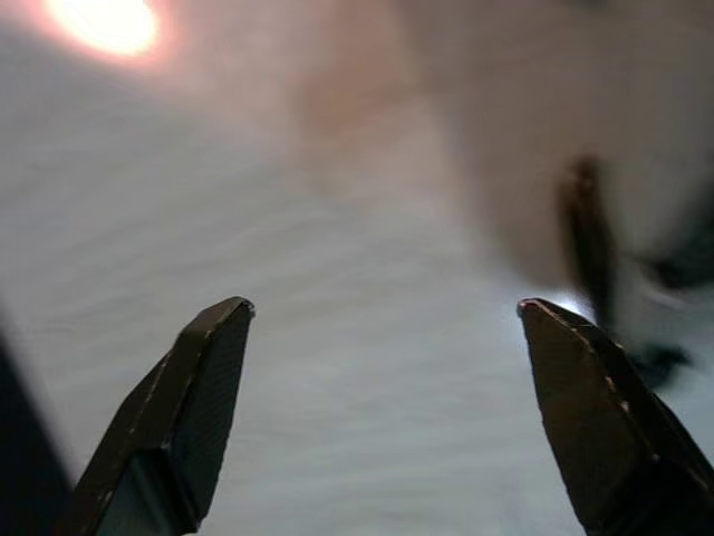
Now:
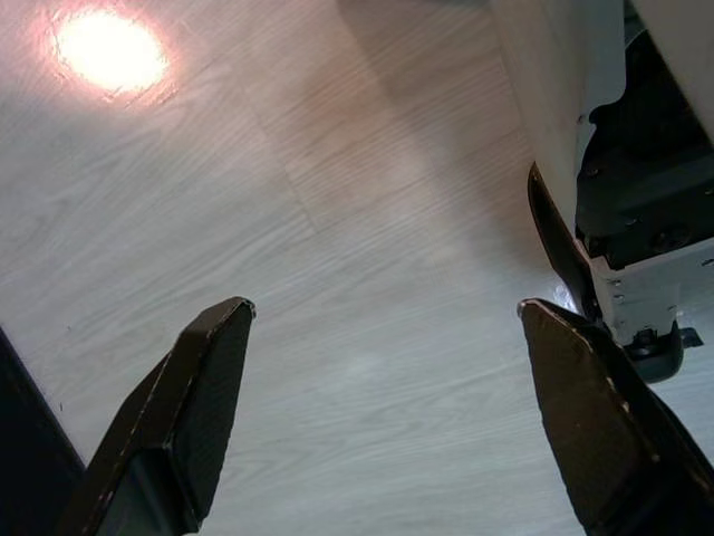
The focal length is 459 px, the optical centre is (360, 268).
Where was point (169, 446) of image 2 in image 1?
on the gripper
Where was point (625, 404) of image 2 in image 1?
on the gripper
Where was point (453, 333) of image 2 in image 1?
hidden
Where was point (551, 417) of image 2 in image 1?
on the gripper
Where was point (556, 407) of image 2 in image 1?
on the gripper
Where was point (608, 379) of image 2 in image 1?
on the gripper
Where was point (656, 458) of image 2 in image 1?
on the gripper
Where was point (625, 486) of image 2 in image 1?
on the gripper
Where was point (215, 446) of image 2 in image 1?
on the gripper
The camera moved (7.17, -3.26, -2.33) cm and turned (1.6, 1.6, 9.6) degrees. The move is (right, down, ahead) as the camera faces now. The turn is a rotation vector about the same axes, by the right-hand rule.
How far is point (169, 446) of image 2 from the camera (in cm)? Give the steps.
Same point in image 1: it moves with the camera, so can't triangulate
Depth by eye ≈ 6.5 cm
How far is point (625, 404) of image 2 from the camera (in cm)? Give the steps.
Same point in image 1: it moves with the camera, so can't triangulate
Depth by eye ≈ 7.0 cm
